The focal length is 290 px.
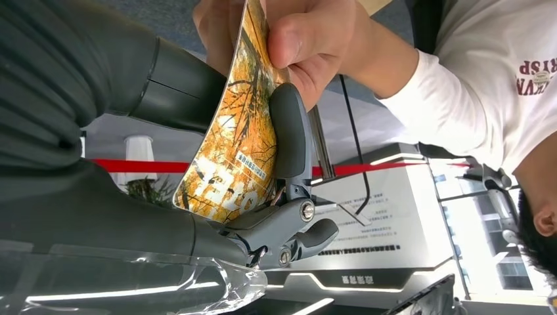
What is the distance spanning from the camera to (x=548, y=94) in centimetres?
56.7

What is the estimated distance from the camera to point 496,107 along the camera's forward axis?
587 millimetres

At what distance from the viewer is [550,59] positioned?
0.553m

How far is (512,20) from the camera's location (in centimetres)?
57.0

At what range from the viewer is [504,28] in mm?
575

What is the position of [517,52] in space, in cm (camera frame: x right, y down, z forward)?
(46.4, -20.3, 56.4)

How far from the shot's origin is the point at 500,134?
0.597 meters

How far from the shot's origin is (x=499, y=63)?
58.1cm

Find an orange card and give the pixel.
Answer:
(232, 132)

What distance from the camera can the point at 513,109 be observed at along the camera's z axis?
1.929 feet

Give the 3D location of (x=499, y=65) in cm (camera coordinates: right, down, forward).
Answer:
(44.1, -18.1, 58.1)
